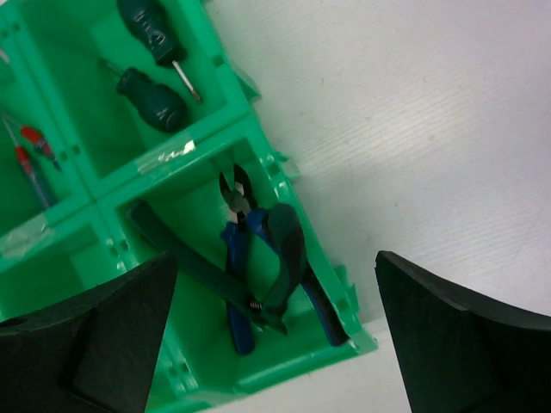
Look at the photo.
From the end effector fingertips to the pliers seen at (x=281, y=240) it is 2.2 cm.
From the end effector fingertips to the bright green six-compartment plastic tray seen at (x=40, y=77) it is 20.0 cm.
